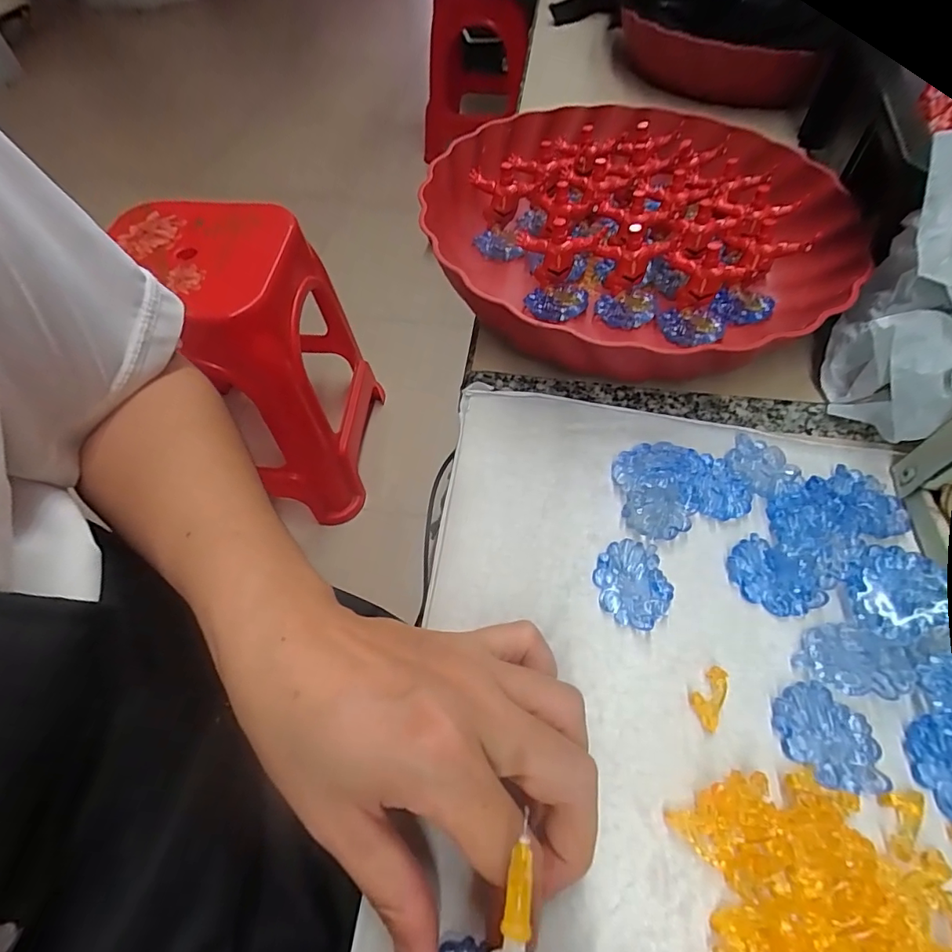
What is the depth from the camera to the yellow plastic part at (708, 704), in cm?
18.7
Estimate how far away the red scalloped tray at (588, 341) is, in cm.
30.4
